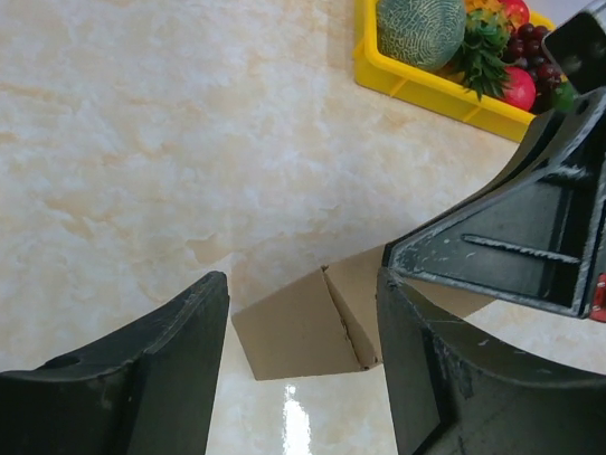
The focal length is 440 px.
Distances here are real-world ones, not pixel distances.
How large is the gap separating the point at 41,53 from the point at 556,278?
46.9 centimetres

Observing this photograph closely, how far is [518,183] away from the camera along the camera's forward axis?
0.194 metres

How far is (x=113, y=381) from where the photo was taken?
6.2 centimetres

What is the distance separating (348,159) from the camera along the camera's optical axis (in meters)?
0.526

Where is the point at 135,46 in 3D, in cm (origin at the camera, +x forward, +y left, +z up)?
(46.1, 17.9, 19.4)

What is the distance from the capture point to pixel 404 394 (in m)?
0.108

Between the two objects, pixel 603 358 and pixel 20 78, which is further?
pixel 603 358

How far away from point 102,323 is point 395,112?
0.440m

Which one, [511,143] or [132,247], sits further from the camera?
[511,143]

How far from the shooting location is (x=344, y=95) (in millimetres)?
563

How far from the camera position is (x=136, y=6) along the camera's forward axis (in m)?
0.481

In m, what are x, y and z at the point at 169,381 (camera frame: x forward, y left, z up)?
(0.085, 0.026, -0.030)

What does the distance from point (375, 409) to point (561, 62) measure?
33.4cm

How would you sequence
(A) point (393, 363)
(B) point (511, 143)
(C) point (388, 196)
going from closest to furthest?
(A) point (393, 363) < (C) point (388, 196) < (B) point (511, 143)

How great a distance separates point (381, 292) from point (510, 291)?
0.309 feet

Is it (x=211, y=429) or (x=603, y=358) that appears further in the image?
(x=603, y=358)

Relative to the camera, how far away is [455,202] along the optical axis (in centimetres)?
57.4

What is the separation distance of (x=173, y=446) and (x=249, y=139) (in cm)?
41.6

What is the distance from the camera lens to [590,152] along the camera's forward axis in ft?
0.629

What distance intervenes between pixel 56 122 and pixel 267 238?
0.226 metres

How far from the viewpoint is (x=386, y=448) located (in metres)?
0.416

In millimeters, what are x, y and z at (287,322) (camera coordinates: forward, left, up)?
(300, 10, -65)

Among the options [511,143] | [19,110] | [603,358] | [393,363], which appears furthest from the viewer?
[511,143]
